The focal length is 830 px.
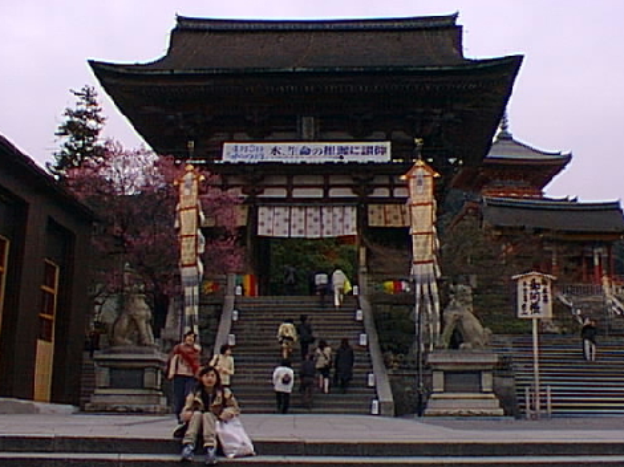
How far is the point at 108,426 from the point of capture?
34.5 feet

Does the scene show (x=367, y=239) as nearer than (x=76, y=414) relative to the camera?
No

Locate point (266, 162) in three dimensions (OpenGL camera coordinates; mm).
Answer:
(-1452, 2251, -26154)

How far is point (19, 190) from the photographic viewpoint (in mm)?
13666

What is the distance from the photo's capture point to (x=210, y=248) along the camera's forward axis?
25118 millimetres

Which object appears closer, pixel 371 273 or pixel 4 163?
pixel 4 163

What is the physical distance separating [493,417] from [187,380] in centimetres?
675

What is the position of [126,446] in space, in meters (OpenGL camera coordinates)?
(-1.86, -2.13, -8.28)

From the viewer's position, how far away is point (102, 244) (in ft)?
79.3

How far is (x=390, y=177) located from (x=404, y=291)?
4.12 metres

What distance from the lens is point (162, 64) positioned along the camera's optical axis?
2910 centimetres

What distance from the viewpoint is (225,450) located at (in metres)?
8.20

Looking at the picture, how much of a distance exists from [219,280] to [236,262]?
2.59ft

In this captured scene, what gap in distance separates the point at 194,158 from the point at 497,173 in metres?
25.6

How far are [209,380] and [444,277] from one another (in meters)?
17.5

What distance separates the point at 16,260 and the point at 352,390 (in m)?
7.95

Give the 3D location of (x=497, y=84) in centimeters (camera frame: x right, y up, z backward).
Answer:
(584, 471, -2609)

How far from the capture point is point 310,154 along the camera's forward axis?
2629 centimetres

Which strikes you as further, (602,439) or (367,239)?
(367,239)

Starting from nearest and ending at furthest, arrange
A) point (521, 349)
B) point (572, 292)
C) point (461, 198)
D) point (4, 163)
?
point (4, 163) < point (521, 349) < point (572, 292) < point (461, 198)

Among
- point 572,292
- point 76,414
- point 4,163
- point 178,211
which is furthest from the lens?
point 572,292

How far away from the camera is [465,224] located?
3284 cm

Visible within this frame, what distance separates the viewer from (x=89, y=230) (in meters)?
17.7
